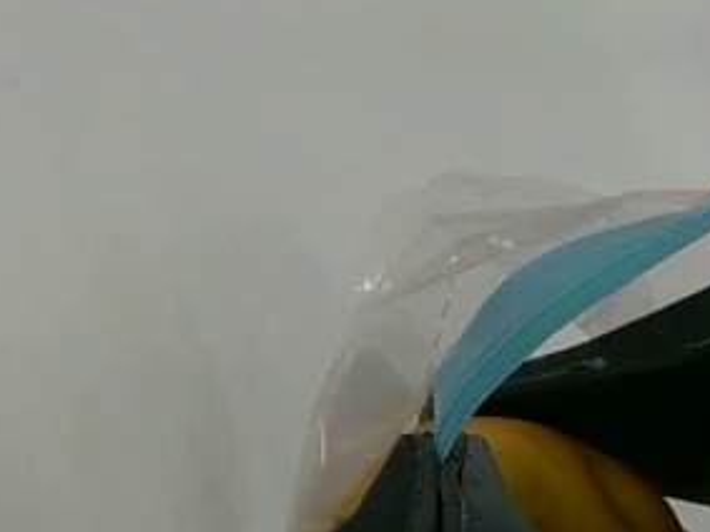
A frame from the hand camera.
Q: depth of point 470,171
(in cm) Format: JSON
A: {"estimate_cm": 46.8}
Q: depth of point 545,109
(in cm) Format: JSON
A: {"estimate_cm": 51.2}
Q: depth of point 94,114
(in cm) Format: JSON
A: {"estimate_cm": 39.7}
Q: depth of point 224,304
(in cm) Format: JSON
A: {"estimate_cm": 38.2}
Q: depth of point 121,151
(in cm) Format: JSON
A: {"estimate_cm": 39.4}
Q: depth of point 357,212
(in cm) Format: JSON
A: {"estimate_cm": 43.0}
